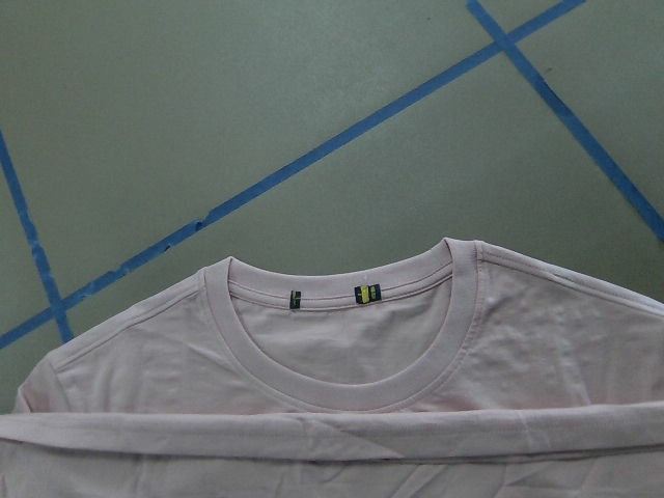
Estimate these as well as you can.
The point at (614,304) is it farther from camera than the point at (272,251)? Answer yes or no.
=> No
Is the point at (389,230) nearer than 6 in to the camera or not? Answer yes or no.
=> No
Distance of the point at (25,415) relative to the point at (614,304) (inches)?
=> 16.1 in
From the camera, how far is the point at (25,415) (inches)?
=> 13.6 in
